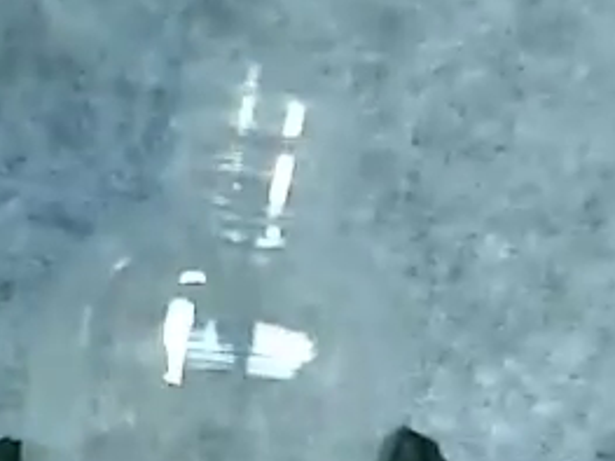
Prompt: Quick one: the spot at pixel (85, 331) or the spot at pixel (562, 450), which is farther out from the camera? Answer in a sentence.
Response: Of the spot at pixel (562, 450) and the spot at pixel (85, 331), the more remote from the camera is the spot at pixel (562, 450).

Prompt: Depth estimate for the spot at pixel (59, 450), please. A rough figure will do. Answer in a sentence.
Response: From the viewpoint of this photo, the spot at pixel (59, 450) is 5 inches away.

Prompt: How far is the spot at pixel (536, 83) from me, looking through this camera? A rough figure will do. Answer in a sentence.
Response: The distance between the camera and the spot at pixel (536, 83) comes out to 6 inches.

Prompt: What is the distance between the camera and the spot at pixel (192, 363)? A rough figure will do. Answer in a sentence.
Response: The spot at pixel (192, 363) has a depth from the camera of 5 inches.

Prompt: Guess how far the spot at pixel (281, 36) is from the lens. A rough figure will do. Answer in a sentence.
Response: Measured from the camera, the spot at pixel (281, 36) is 5 inches away.

